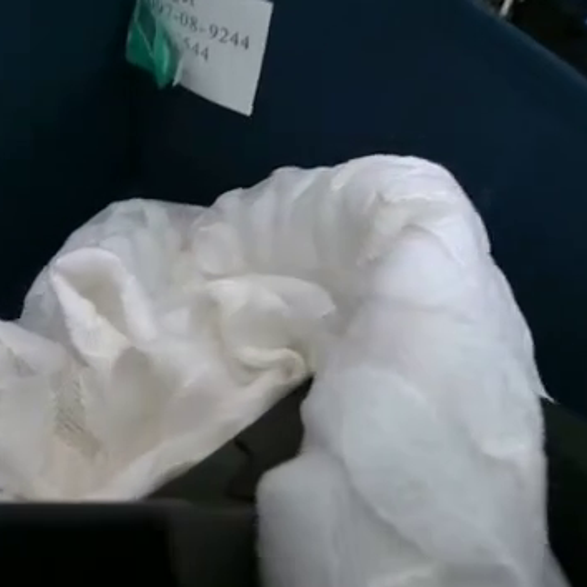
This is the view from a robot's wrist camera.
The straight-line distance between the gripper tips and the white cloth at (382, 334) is 1.5 inches.
